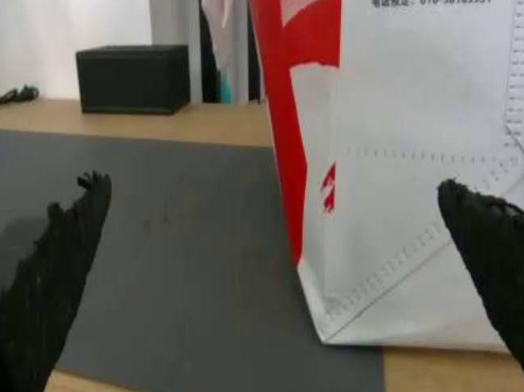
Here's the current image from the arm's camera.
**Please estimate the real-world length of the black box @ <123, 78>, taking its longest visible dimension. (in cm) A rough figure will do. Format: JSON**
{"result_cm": 22}

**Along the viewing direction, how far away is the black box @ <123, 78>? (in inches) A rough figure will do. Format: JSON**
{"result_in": 31}

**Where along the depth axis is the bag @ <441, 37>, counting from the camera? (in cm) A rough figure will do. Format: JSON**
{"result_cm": 21}

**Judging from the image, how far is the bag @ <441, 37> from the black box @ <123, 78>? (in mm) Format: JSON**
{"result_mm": 676}

